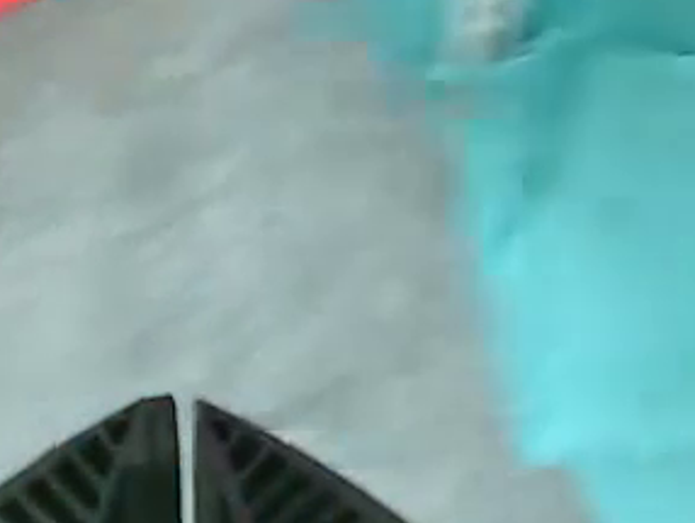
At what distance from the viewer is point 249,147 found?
243mm

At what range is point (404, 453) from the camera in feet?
0.81

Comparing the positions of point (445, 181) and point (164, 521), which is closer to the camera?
point (164, 521)

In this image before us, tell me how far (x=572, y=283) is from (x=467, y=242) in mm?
23

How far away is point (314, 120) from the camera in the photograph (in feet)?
0.79

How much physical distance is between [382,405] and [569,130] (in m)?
0.07

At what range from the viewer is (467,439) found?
0.801 feet

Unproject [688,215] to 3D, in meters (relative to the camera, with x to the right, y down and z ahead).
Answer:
(0.070, -0.010, 0.233)

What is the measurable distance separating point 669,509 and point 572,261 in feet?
0.18

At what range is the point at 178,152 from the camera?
24.5 centimetres

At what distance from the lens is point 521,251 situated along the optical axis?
23.8cm

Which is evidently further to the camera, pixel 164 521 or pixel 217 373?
pixel 217 373

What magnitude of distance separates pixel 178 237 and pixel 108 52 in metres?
0.04

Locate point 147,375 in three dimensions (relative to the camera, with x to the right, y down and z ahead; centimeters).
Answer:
(-4.6, 2.7, 25.2)

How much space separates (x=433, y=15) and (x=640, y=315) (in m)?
0.08

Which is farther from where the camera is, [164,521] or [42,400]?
[42,400]

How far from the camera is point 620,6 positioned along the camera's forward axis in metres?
0.23

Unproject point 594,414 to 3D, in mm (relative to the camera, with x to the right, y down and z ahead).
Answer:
(52, 33, 241)

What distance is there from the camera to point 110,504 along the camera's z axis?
0.361ft

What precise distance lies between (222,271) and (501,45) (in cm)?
7.8

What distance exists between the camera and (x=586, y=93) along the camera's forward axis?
232 millimetres
